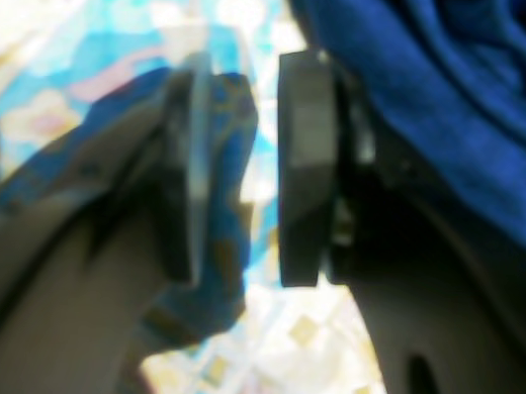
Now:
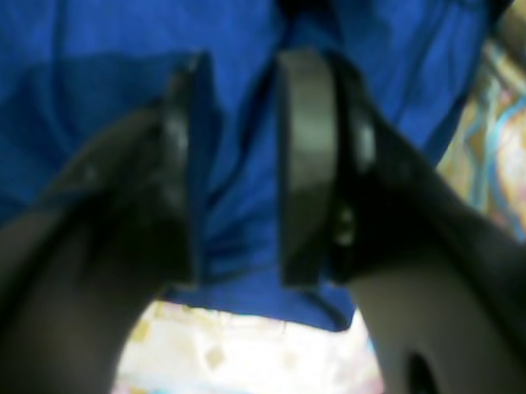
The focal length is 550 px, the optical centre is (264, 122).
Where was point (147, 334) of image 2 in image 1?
[310, 341]
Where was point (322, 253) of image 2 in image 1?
on the gripper
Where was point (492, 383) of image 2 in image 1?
on the gripper
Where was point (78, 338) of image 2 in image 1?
on the gripper
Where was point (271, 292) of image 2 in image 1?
hidden
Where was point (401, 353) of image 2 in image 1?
on the gripper
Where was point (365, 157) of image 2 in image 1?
on the gripper
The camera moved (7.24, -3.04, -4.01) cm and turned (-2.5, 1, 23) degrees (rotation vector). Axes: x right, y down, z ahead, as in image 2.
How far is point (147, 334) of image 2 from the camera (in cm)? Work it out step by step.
Same point in image 1: (310, 341)
Lens distortion: small
Without the rotation = (310, 341) rotated by (2.5, -1, -23) degrees = (376, 281)
Parallax in x = 376 - 147 = 229 px
Pixels from centre = 376 - 264 = 112 px
Depth = (focal length × move right - pixels from centre × move ahead) / parallax = (550 × 7.24 - 112 × (-4.01)) / 229 = (3982 - (-449.12)) / 229 = 4431.12 / 229 = 19.3 cm
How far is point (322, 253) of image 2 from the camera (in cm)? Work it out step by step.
Same point in image 1: it moves with the camera, so can't triangulate
Estimated depth ≈ 9.9 cm
